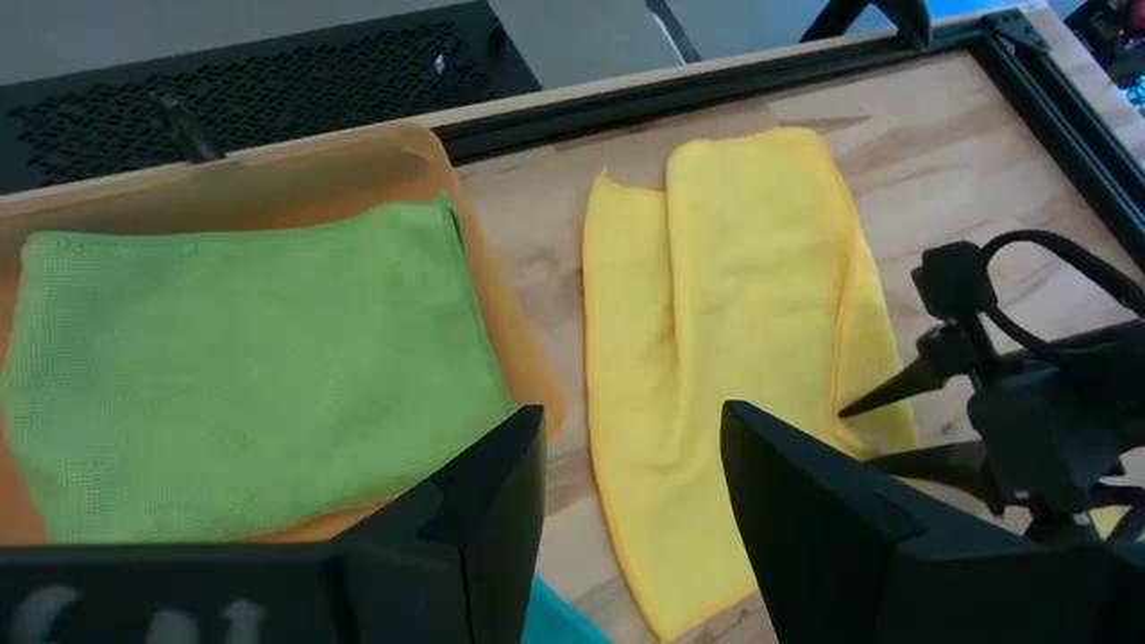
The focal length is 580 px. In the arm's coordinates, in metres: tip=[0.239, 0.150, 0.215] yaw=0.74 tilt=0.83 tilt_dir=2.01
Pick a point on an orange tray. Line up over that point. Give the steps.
Orange tray: pixel (492, 269)
Where the gripper would land: (470, 537)
Error right in the image ≈ -0.003 m
Error up in the image ≈ 0.134 m
Image right, in the arm's axes = (cos(yaw), sin(yaw)) = (cos(0.74), sin(0.74)) = (0.738, 0.674)
Image up, in the arm's axes = (-sin(yaw), cos(yaw)) = (-0.674, 0.738)
Move = error right × image right + error up × image up = -0.003 × (0.738, 0.674) + 0.134 × (-0.674, 0.738) = (-0.093, 0.097) m
Target = tip + move = (0.239, 0.150) + (-0.093, 0.097) = (0.146, 0.247) m
Distance to move = √((-0.093)² + 0.097²) = 0.134 m
Lined up before the move (within 0.02 m)? 0.134 ≥ 0.02, so no
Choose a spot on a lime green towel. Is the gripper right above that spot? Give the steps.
Lime green towel: pixel (251, 374)
Where the gripper would land: (470, 537)
Error right in the image ≈ -0.112 m
Error up in the image ≈ 0.067 m
Image right, in the arm's axes = (cos(yaw), sin(yaw)) = (cos(0.74), sin(0.74)) = (0.738, 0.674)
Image up, in the arm's axes = (-sin(yaw), cos(yaw)) = (-0.674, 0.738)
Move = error right × image right + error up × image up = -0.112 × (0.738, 0.674) + 0.067 × (-0.674, 0.738) = (-0.128, -0.026) m
Target = tip + move = (0.239, 0.150) + (-0.128, -0.026) = (0.111, 0.124) m
Distance to move = √((-0.128)² + (-0.026)²) = 0.131 m
Lined up (within 0.02 m)? 0.131 ≥ 0.02, so no
